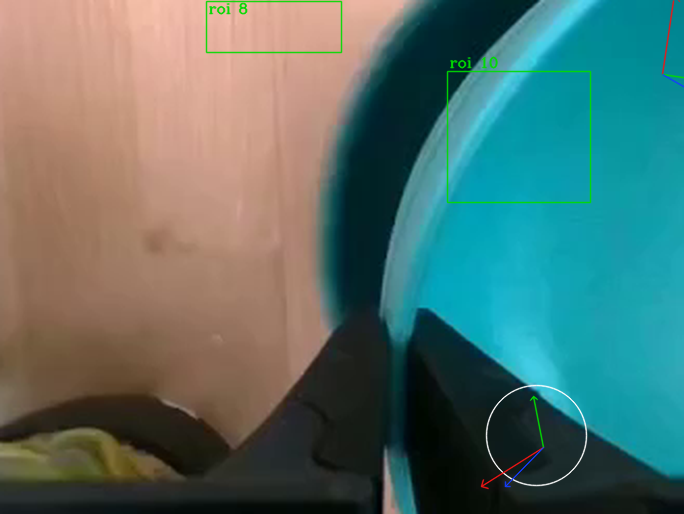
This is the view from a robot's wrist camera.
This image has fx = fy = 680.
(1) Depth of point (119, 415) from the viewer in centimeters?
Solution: The depth is 22.9 centimeters.
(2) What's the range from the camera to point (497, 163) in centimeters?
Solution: It's 12.3 centimeters away.
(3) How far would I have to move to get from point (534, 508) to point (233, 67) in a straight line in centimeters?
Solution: Around 21.3 centimeters, point to point.
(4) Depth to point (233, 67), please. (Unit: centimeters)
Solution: Somewhere near 24.1 centimeters.
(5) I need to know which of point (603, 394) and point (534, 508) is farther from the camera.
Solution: Point (603, 394) is further.
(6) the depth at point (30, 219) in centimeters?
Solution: Approximately 25.1 centimeters.
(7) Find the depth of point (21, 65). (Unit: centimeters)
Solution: I'd estimate 24.4 centimeters.
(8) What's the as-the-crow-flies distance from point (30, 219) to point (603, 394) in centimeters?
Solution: Best guess: 20.8 centimeters.
